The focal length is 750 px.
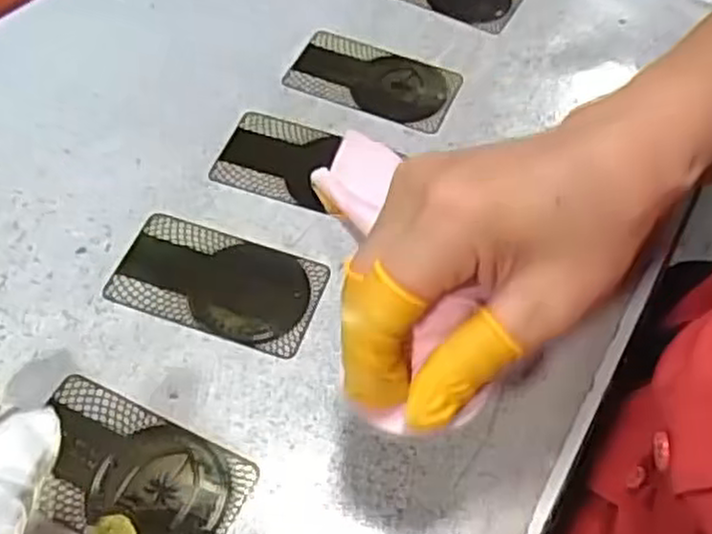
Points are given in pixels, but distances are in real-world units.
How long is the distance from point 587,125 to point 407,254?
78mm

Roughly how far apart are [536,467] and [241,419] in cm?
11.3

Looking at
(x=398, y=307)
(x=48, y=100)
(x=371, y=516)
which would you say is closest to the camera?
(x=398, y=307)

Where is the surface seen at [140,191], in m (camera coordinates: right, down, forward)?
(-0.100, -0.035, 0.350)

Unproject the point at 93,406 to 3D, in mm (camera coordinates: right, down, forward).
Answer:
(-101, 53, 289)

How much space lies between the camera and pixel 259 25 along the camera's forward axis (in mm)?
426

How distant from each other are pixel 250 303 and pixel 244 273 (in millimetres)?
16

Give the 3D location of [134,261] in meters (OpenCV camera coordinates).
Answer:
(-0.096, -0.002, 0.327)

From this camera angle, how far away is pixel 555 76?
406 mm

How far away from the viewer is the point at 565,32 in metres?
0.431

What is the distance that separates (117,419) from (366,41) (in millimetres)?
247

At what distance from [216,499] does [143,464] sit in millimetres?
31

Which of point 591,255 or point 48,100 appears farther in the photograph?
point 48,100

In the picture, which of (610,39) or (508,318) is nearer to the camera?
(508,318)

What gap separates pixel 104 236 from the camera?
0.335m

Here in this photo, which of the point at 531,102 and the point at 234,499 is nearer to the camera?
the point at 234,499

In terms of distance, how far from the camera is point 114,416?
287 mm

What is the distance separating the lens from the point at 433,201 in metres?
0.206

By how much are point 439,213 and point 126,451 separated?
6.10 inches

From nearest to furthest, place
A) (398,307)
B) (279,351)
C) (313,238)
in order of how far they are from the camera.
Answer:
(398,307) → (279,351) → (313,238)

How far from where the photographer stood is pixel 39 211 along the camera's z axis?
340 millimetres

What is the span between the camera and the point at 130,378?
29.6 cm

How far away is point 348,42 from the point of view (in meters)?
0.419
